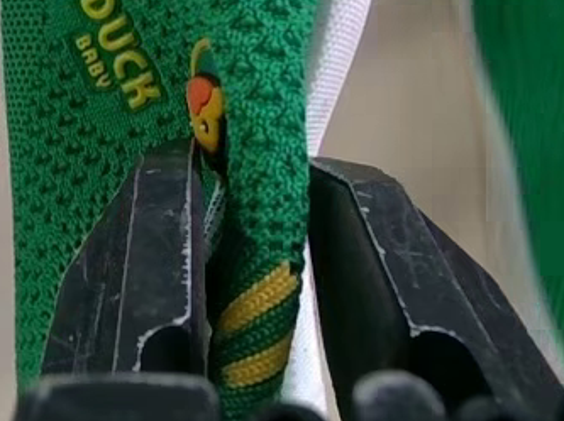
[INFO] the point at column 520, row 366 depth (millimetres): 67
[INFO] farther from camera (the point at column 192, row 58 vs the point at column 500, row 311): point at column 192, row 58
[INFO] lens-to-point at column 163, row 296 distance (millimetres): 64
